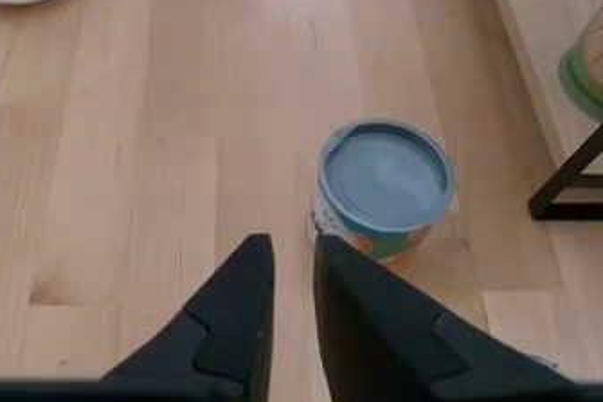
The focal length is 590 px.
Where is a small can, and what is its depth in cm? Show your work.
Position in the image: (384, 179)
Opposite edges: (320, 169), (447, 208)
Size in pixels = √((447 − 320)² + (208 − 169)²) = 133 px
Real size ≈ 6.1 cm
Distance = focal length × real size / size in pixels = 590 × 6.1 / 133 = 27.1 cm
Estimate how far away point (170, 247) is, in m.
0.317
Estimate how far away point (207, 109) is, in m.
0.369
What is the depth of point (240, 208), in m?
0.332
